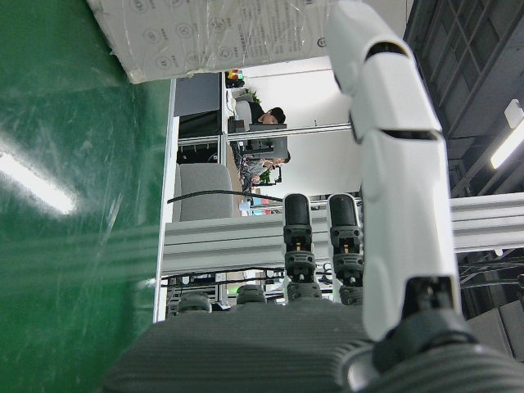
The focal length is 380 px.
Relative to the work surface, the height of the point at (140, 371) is 6.1 cm.
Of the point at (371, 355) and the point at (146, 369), the point at (371, 355) is higher.
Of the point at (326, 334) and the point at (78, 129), the point at (326, 334) is higher.
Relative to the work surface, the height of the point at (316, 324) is 10.3 cm.
